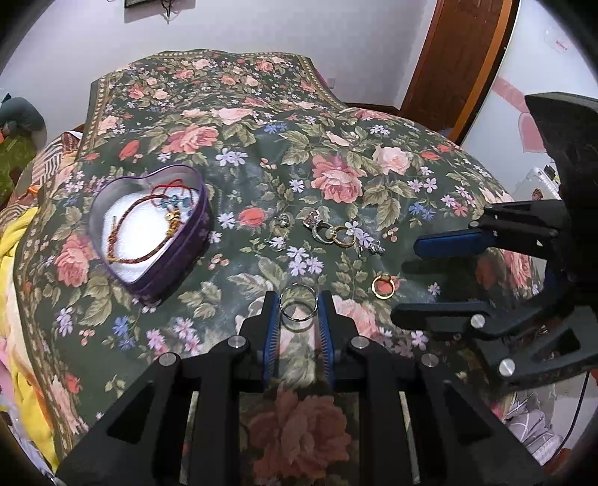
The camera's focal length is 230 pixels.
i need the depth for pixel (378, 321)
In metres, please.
~0.150 metres
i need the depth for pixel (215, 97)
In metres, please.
~0.340 metres
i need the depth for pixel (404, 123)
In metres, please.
~0.274 metres
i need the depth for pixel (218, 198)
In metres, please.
~0.186 metres
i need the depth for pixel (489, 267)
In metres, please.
~0.136 metres
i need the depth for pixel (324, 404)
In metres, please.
~0.110 metres
